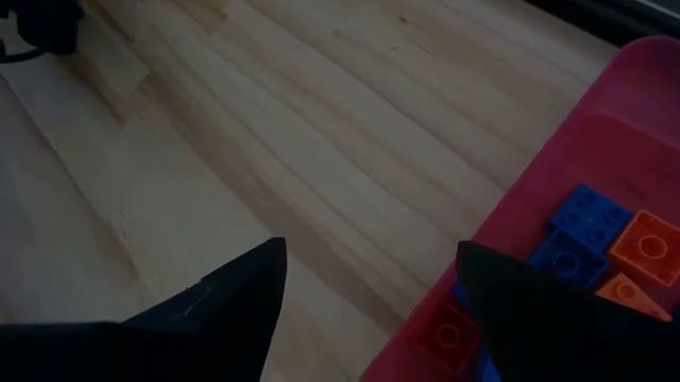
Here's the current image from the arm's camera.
Is there more horizontal room between the small blue studded brick @ (591,218) and the left edge of the photo than between it and the right edge?
(1) no
(2) yes
2
A person faces the camera. To push the small red studded plastic brick @ (447,340) toward the orange brick @ (619,291), which way should they slide it, their right or left?
(1) left
(2) right
1
If you sort the small red studded plastic brick @ (447,340) and the orange brick @ (619,291) by x ascending, which is at index 0, the orange brick @ (619,291) or the small red studded plastic brick @ (447,340)?
(1) the small red studded plastic brick
(2) the orange brick
1
Which side of the small blue studded brick @ (591,218) do I put my fingers on to slide it farther from the gripper, right or left, in the camera view?
(1) left
(2) right
1
